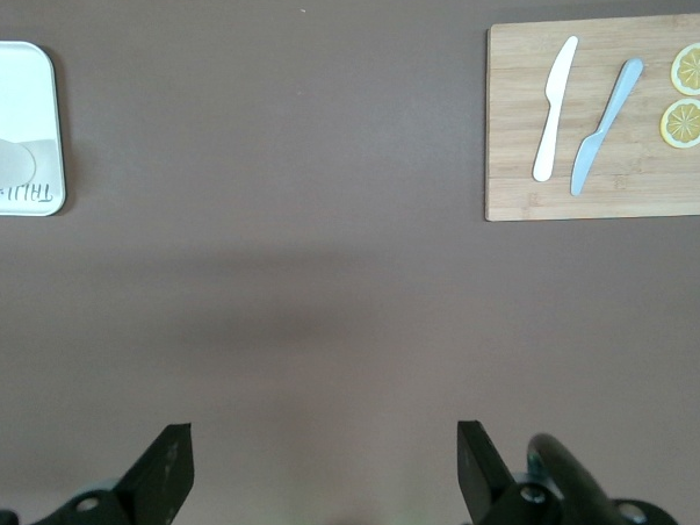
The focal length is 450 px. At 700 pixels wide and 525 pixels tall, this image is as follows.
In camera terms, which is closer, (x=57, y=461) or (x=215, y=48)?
(x=215, y=48)

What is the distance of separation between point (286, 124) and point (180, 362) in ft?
1.20

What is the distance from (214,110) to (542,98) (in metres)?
0.42

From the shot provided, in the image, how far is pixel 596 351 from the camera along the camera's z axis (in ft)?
2.03

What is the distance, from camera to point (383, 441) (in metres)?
0.65

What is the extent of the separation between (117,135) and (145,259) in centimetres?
16.9

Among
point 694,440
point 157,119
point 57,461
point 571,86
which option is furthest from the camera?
point 57,461

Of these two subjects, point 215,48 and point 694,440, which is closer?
point 215,48

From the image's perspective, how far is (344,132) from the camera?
0.58 meters

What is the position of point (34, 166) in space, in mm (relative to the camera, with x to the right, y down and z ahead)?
(-424, -129, 604)

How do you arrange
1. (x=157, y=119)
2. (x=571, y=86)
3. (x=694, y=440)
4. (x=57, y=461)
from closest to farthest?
(x=571, y=86) → (x=157, y=119) → (x=694, y=440) → (x=57, y=461)

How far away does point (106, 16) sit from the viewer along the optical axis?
571 mm

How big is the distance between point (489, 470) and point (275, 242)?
0.52 m

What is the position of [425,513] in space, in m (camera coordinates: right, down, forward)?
(0.114, 0.381, 0.672)

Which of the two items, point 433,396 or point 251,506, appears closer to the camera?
point 433,396

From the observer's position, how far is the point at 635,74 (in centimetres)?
54.6

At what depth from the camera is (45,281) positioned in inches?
24.98

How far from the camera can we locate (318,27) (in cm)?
56.2

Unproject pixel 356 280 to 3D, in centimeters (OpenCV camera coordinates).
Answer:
(1.0, 2.5, 61.5)

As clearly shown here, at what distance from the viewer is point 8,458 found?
0.69 m

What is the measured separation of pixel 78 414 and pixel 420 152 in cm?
62.5

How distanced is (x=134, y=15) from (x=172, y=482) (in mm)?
618

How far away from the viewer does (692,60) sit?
0.54m
